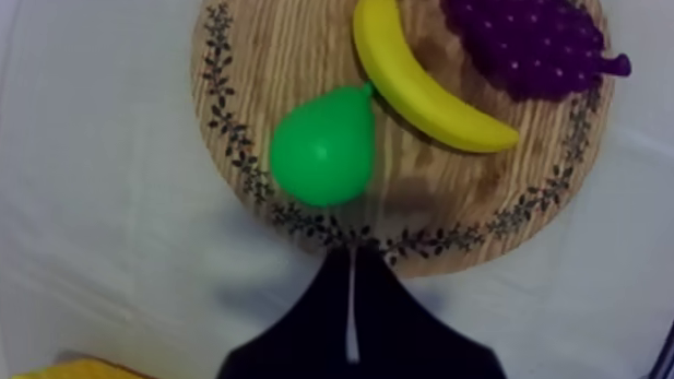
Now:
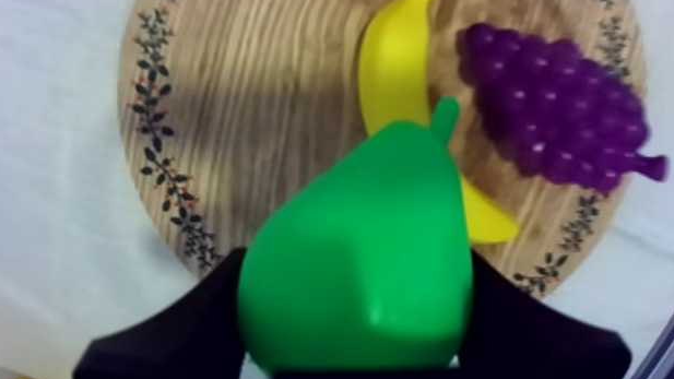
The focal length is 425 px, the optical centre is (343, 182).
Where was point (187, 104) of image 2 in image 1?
[245, 70]
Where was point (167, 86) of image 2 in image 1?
[229, 58]
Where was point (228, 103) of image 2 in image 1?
[276, 66]
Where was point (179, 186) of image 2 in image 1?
[239, 133]
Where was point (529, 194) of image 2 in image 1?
[525, 115]
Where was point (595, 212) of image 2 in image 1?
[587, 125]
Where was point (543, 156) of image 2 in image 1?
[520, 71]
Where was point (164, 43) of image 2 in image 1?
[226, 27]
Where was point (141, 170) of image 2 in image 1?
[208, 124]
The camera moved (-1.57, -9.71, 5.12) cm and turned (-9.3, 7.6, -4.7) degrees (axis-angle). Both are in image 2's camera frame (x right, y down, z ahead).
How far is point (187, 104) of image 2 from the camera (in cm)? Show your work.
In image 1: (245, 70)
Lens distortion: too large to triangulate
Depth: about 23.0 cm
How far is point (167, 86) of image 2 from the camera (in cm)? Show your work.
In image 1: (229, 58)
Lens distortion: too large to triangulate
Depth: about 22.5 cm
